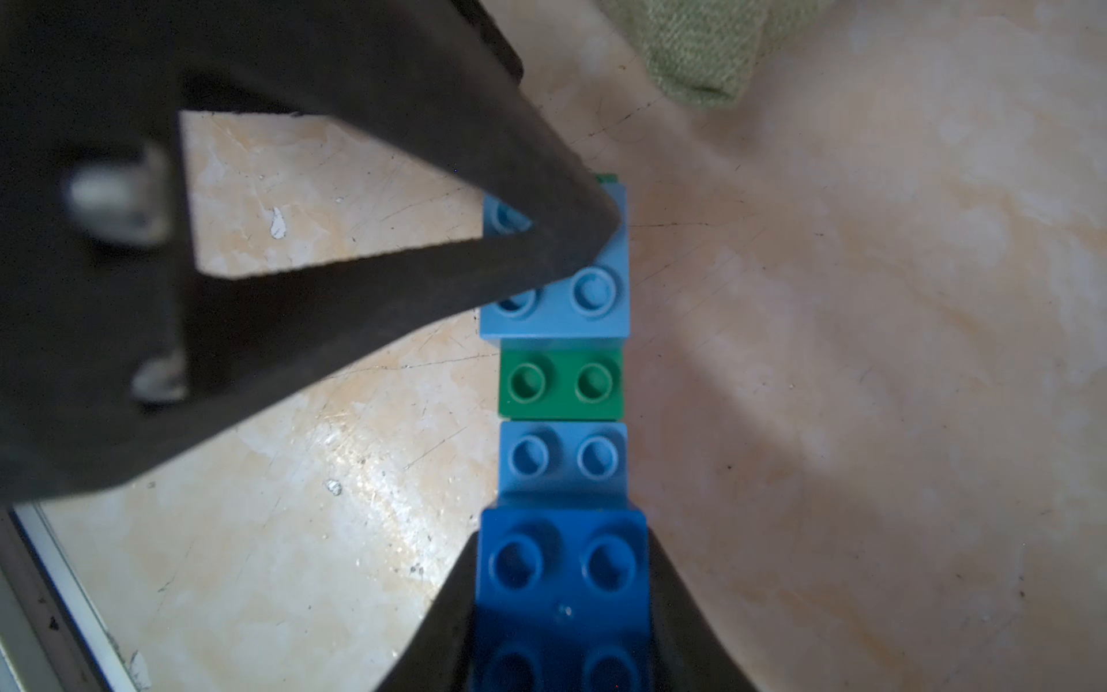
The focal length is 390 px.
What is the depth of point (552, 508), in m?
0.080
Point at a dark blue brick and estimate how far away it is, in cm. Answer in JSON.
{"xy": [563, 574], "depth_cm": 7.6}
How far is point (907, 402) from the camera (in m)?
0.169
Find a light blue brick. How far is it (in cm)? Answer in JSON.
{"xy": [563, 458], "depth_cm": 9.4}
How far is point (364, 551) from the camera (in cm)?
16.8
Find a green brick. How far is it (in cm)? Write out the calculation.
Pixel: (560, 382)
Edges: (500, 384), (622, 384)
Span in pixels = 622 − 500 = 122 px
Physical span ≈ 3.1 cm
Depth = focal length × physical span / span in pixels = 390 × 3.1 / 122 = 9.9 cm
